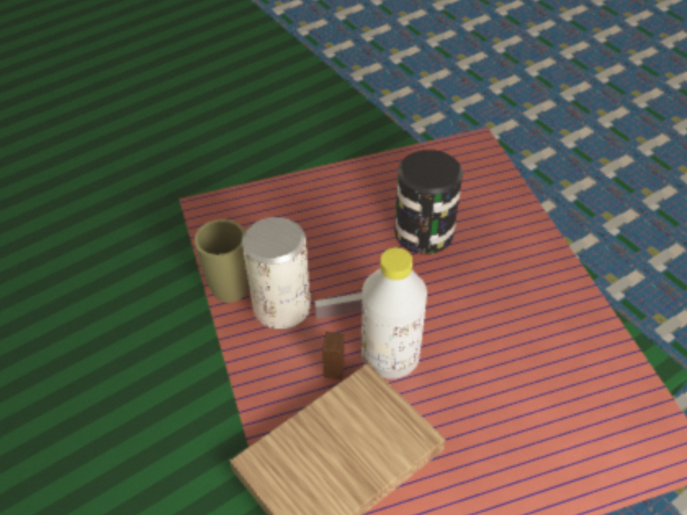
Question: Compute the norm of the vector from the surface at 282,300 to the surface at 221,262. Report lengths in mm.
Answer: 78 mm

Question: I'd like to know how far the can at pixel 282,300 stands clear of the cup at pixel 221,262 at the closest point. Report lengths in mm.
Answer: 10 mm

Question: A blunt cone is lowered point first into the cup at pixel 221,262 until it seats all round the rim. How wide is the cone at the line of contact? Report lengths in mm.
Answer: 49 mm

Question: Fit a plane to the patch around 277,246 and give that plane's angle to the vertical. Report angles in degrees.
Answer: 90 degrees

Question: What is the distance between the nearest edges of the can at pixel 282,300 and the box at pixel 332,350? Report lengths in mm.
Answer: 56 mm

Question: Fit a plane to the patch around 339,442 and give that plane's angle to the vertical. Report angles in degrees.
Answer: 90 degrees

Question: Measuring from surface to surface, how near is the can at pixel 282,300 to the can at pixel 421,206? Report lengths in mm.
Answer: 137 mm

